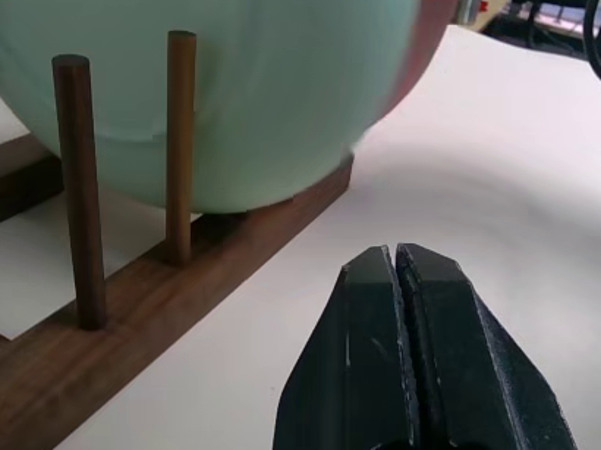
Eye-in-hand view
Relative to the spot at pixel (292, 115), how far back does the spot at pixel (307, 255) sit?
[A] 765 mm
[B] 162 mm
[C] 351 mm
[D] 74 mm
[D]
Could you work out the distance between the spot at pixel (304, 419) and the spot at pixel (307, 255)?
[A] 181 mm
[B] 272 mm
[A]
Is it the spot at pixel (502, 381) or the spot at pixel (71, 387) that's farther from the camera?
[A] the spot at pixel (502, 381)
[B] the spot at pixel (71, 387)
[B]
What's the camera depth reading for the spot at pixel (304, 419)?
[A] 64 mm
[B] 38 mm
[C] 107 mm
[D] 180 mm
[A]
Distance of the spot at pixel (46, 47) from the lens?
[A] 61 mm
[B] 355 mm
[C] 197 mm
[D] 109 mm
[C]
How far back from the lens is the spot at pixel (465, 324)?
[A] 44 mm
[B] 72 mm
[C] 27 mm
[B]
how far away is the spot at pixel (292, 115) from the spot at pixel (465, 324)
[A] 54 mm
[B] 110 mm
[B]
